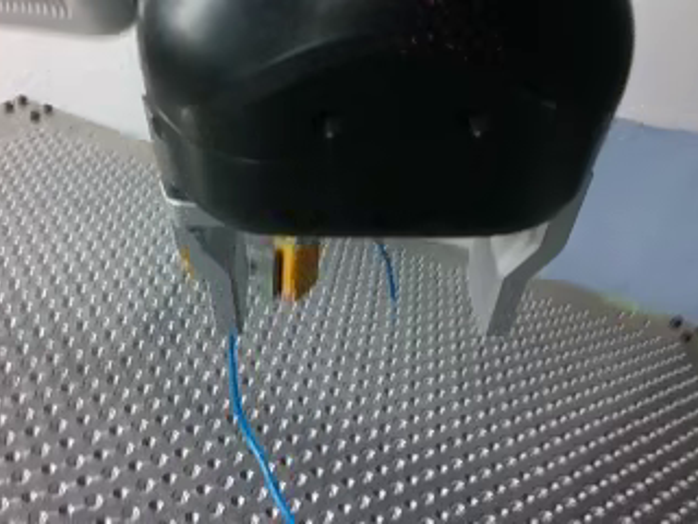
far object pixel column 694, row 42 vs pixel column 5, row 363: Pixel column 694, row 42.
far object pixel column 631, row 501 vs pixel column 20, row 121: Pixel column 20, row 121.
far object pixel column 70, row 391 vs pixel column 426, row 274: Pixel column 426, row 274.
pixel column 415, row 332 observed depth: 57.8cm.
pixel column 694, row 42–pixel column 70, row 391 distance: 106.5cm.
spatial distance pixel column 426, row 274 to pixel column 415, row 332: 11.4cm.
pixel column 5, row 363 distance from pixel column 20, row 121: 38.3cm.
